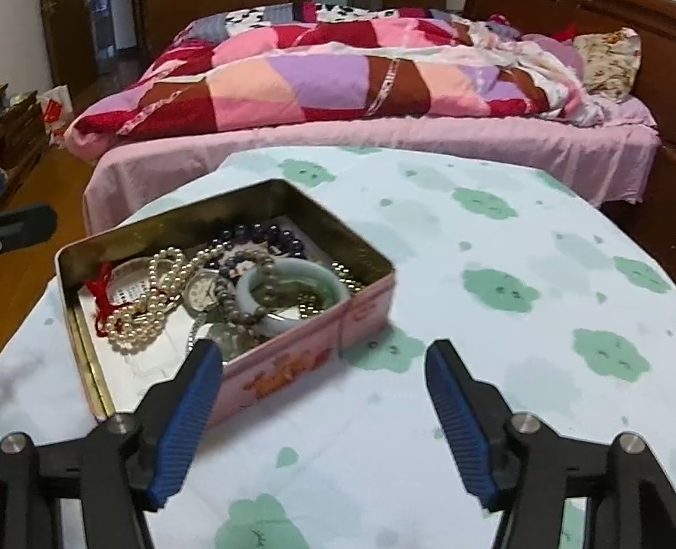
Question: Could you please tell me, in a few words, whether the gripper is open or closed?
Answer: The gripper is open.

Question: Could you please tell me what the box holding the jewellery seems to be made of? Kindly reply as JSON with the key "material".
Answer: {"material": "metal"}

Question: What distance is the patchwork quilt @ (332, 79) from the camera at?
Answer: 0.88 metres

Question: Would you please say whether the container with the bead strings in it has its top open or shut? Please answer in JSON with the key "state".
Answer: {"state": "open"}

